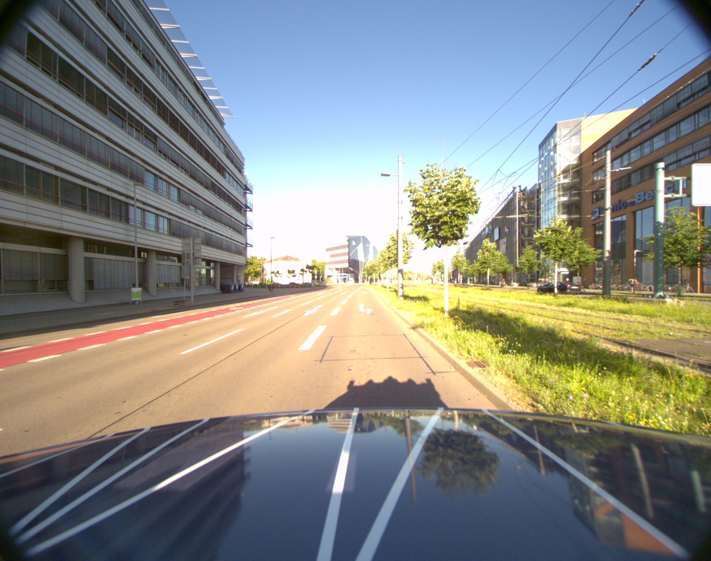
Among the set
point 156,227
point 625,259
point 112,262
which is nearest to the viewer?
point 112,262

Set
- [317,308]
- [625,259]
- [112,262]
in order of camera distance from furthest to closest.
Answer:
[625,259] → [112,262] → [317,308]

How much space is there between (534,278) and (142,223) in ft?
229

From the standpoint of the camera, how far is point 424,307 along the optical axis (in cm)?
1269

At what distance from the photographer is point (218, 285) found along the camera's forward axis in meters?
32.5

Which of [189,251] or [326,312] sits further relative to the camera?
[189,251]

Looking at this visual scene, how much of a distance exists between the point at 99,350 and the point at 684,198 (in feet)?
85.1

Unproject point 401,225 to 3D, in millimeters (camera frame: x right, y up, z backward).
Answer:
(3569, 4624, -19893)

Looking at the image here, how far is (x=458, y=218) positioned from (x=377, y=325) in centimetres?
454

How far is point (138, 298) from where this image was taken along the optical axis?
705 inches

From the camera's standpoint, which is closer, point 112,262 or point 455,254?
point 112,262

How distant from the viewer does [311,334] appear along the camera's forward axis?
26.2ft

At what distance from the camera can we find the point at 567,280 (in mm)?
47993

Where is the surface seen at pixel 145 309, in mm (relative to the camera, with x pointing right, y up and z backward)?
(-13919, -1722, -16423)

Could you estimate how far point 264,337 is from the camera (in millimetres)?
7765

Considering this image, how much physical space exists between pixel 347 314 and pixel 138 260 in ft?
61.7

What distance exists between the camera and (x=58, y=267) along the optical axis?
14.2 meters

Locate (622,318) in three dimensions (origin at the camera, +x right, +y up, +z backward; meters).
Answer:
(11.50, -1.52, -10.80)

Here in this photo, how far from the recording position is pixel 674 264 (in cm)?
2102

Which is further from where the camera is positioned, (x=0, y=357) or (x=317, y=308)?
(x=317, y=308)

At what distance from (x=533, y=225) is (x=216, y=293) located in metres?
66.1

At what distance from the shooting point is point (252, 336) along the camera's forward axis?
804 cm

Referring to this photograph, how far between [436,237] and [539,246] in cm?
1664
